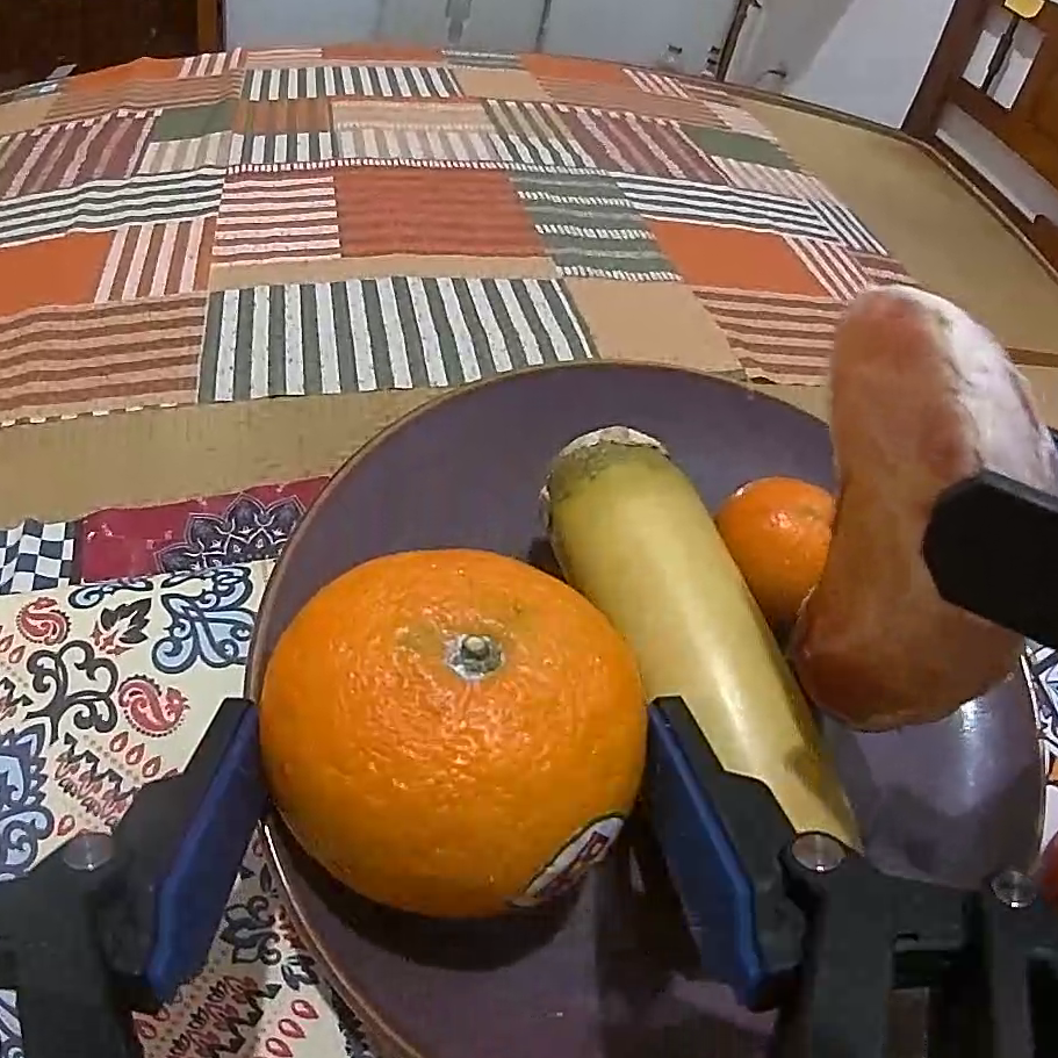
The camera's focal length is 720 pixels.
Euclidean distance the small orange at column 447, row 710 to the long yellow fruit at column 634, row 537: 68 mm
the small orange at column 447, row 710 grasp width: 57 mm
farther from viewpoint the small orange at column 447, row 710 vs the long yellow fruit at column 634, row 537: The long yellow fruit
